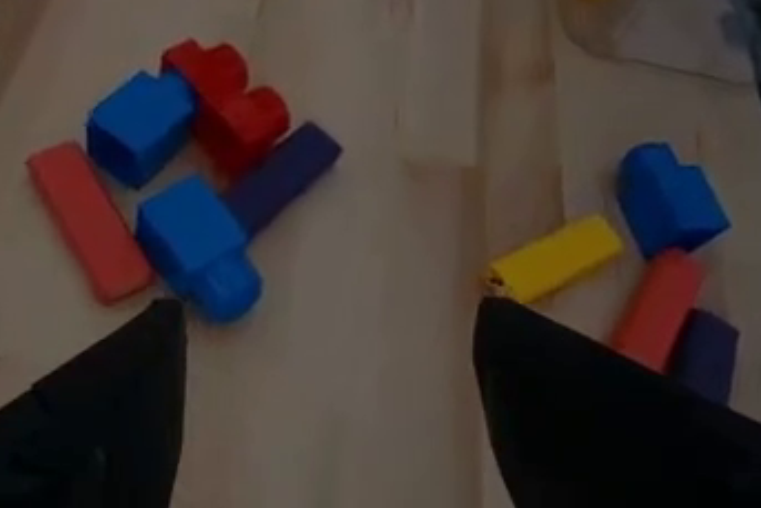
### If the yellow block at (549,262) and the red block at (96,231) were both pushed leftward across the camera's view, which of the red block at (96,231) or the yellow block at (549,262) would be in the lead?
The red block

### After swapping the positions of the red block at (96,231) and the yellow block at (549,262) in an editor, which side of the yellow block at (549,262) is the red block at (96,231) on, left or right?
Right

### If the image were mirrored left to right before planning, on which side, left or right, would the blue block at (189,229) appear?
Right

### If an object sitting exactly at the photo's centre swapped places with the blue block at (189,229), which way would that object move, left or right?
Left

